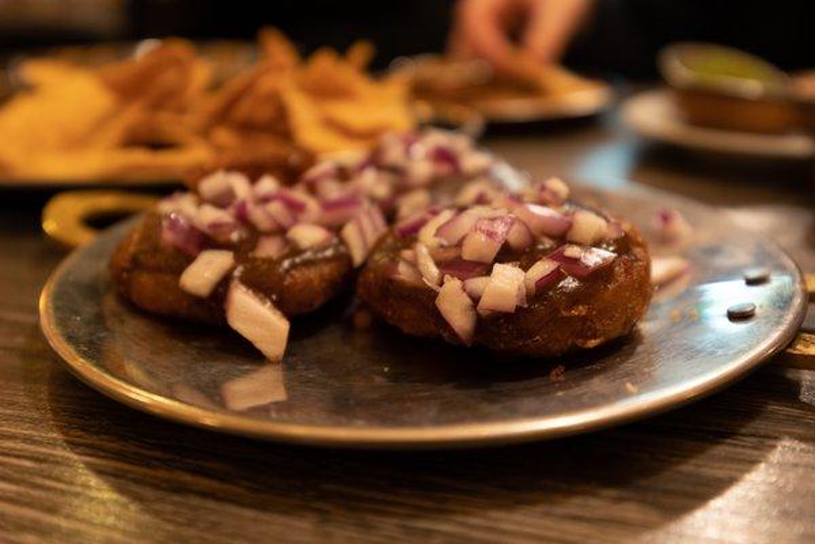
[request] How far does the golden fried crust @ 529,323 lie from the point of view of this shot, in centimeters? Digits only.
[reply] 34.0
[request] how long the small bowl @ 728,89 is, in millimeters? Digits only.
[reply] 75
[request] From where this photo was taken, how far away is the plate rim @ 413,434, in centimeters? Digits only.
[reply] 30.3
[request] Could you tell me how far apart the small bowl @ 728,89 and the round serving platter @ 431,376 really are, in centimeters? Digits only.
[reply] 34.3
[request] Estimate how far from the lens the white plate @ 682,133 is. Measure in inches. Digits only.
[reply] 25.2
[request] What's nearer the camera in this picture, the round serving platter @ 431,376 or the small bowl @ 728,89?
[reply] round serving platter
